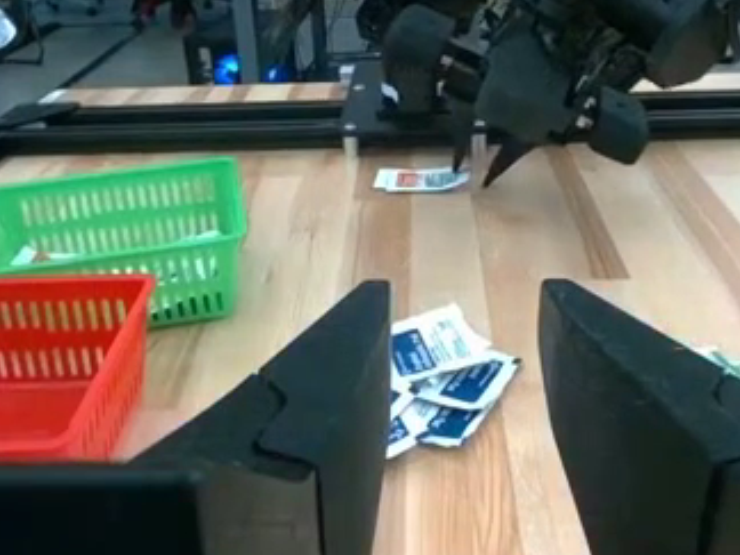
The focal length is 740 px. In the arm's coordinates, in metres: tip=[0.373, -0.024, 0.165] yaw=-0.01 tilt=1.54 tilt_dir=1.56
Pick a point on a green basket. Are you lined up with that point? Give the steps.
Green basket: pixel (140, 220)
Where the gripper would land, going straight down: below the picture
Offset right in the picture ≈ -0.192 m
Offset up in the picture ≈ 0.344 m
Picture right, in the arm's axes = (cos(yaw), sin(yaw)) = (cos(-0.01), sin(-0.01)) = (1.000, -0.010)
Picture up, in the arm's axes = (-sin(yaw), cos(yaw)) = (0.010, 1.000)
Move = offset right × picture right + offset up × picture up = -0.192 × (1.000, -0.010) + 0.344 × (0.010, 1.000) = (-0.189, 0.346) m
Target = tip + move = (0.373, -0.024) + (-0.189, 0.346) = (0.184, 0.322) m
Length of the move = √((-0.189)² + 0.346²) = 0.394 m
Lined up (within 0.02 m)? 0.394 ≥ 0.02, so no
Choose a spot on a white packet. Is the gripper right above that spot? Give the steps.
White packet: pixel (439, 346)
Where the gripper would land, going straight down: below the picture
Offset right in the picture ≈ -0.004 m
Offset up in the picture ≈ 0.226 m
Picture right, in the arm's axes = (cos(yaw), sin(yaw)) = (cos(-0.01), sin(-0.01)) = (1.000, -0.010)
Picture up, in the arm's axes = (-sin(yaw), cos(yaw)) = (0.010, 1.000)
Move = offset right × picture right + offset up × picture up = -0.004 × (1.000, -0.010) + 0.226 × (0.010, 1.000) = (-0.002, 0.226) m
Target = tip + move = (0.373, -0.024) + (-0.002, 0.226) = (0.371, 0.202) m
Length of the move = √((-0.002)² + 0.226²) = 0.226 m
Lined up (within 0.02 m)? 0.226 ≥ 0.02, so no
